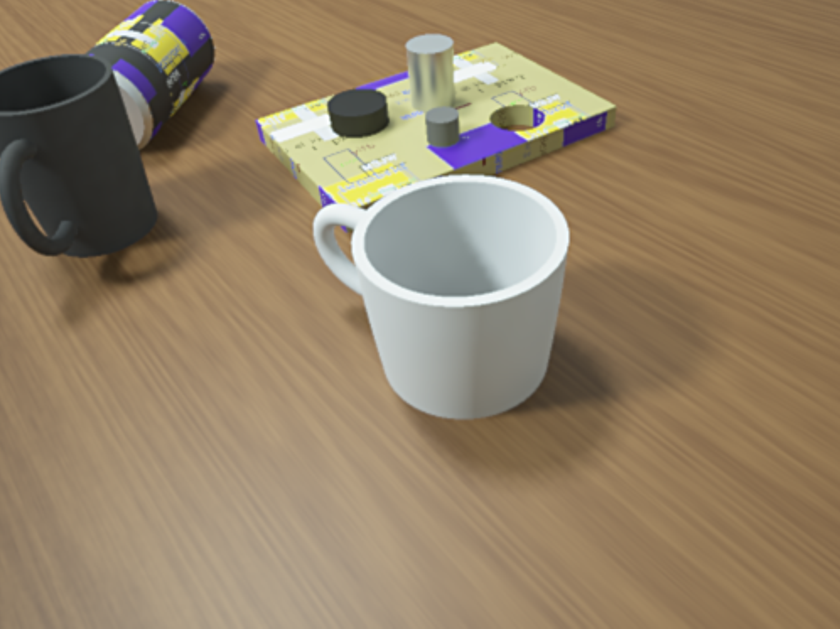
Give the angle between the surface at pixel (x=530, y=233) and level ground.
87 degrees.
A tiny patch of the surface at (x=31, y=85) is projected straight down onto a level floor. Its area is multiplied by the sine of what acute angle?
2 degrees.
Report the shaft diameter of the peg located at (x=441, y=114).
0.021 meters.
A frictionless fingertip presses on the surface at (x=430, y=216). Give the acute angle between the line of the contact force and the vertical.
87 degrees.
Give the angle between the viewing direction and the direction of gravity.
47 degrees.
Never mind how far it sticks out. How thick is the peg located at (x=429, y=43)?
0.031 meters.
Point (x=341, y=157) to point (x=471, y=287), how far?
0.148 meters.
